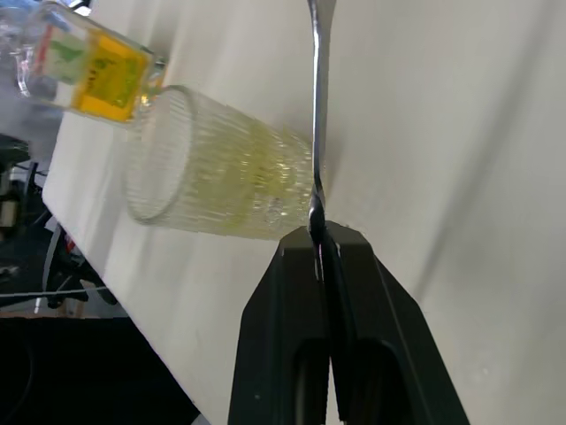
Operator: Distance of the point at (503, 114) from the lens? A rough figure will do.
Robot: 6 inches
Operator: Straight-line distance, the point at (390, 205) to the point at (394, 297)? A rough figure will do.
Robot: 4 inches
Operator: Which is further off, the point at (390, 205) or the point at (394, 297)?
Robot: The point at (390, 205)
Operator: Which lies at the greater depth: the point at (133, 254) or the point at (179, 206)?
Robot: The point at (133, 254)
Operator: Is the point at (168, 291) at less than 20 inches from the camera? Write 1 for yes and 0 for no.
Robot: 1
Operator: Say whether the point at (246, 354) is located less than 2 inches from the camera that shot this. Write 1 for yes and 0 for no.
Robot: 0
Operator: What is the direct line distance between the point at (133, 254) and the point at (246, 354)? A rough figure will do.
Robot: 13 inches
